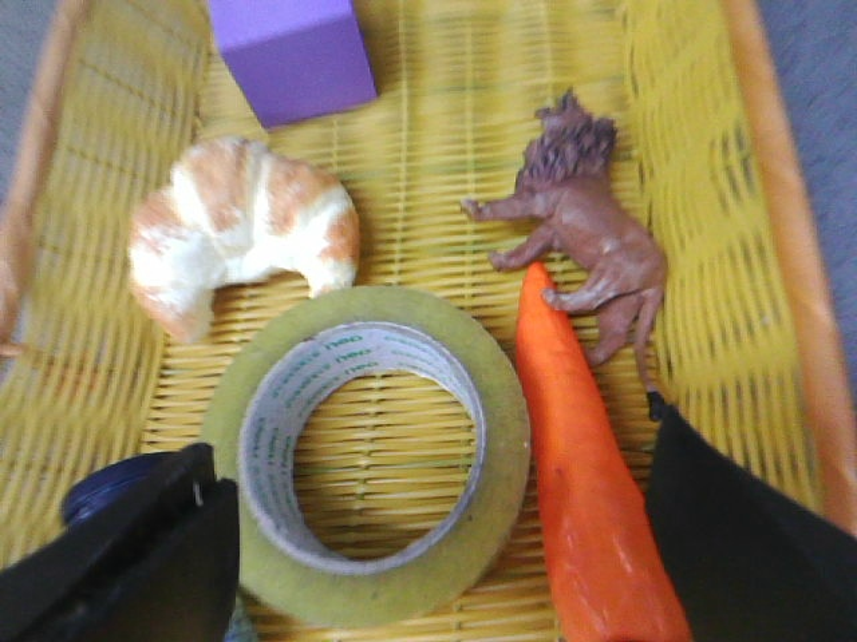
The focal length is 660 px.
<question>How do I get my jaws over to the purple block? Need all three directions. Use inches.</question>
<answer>left by 2, up by 3, forward by 8</answer>
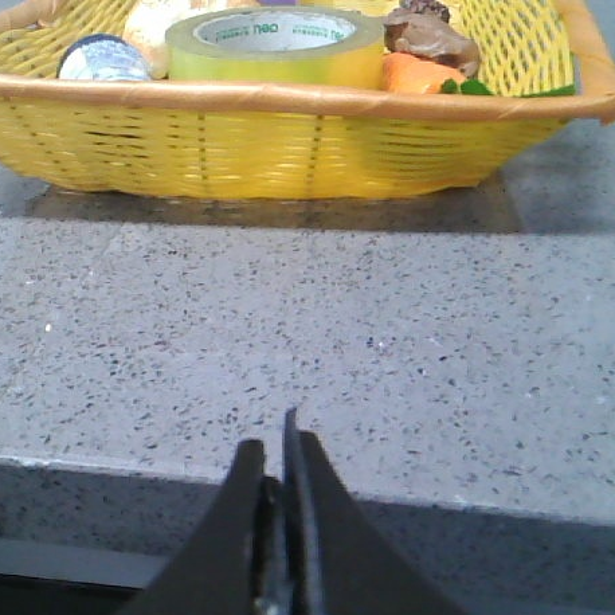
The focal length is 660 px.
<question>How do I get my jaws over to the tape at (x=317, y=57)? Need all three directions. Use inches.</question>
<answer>right by 1, up by 3, forward by 9</answer>
